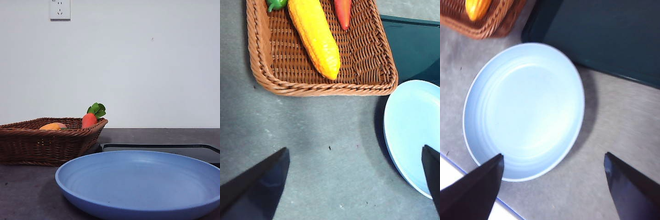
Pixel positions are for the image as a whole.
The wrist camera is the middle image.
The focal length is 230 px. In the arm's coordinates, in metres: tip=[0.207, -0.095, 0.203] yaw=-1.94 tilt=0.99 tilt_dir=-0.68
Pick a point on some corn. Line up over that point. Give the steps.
Corn: pixel (314, 33)
Where the gripper would land: (286, 202)
Gap right in the picture ≈ -0.007 m (measured parallel to the ground, though from here the point appears right of the landing spot)
Gap up in the picture ≈ 0.199 m
Picture right, in the arm's axes = (cos(yaw), sin(yaw)) = (cos(-1.94), sin(-1.94)) = (-0.361, -0.933)
Picture up, in the arm's axes = (-sin(yaw), cos(yaw)) = (0.933, -0.361)
Move = gap right × picture right + gap up × picture up = -0.007 × (-0.361, -0.933) + 0.199 × (0.933, -0.361) = (0.188, -0.065) m
Goal = tip + move = (0.207, -0.095) + (0.188, -0.065) = (0.395, -0.160) m
Distance to move = √(0.188² + (-0.065)²) = 0.199 m
Already lined up (within 0.02 m)? 0.199 ≥ 0.02, so no
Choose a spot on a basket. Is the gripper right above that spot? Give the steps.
Basket: pixel (260, 59)
Where the gripper would land: (286, 202)
Gap right in the picture ≈ -0.063 m
Gap up in the picture ≈ 0.128 m
Picture right, in the arm's axes = (cos(yaw), sin(yaw)) = (cos(-1.94), sin(-1.94)) = (-0.361, -0.933)
Picture up, in the arm's axes = (-sin(yaw), cos(yaw)) = (0.933, -0.361)
Move = gap right × picture right + gap up × picture up = -0.063 × (-0.361, -0.933) + 0.128 × (0.933, -0.361) = (0.142, 0.013) m
Goal = tip + move = (0.207, -0.095) + (0.142, 0.013) = (0.349, -0.082) m
Distance to move = √(0.142² + 0.013²) = 0.143 m
Lined up (within 0.02 m)? 0.143 ≥ 0.02, so no
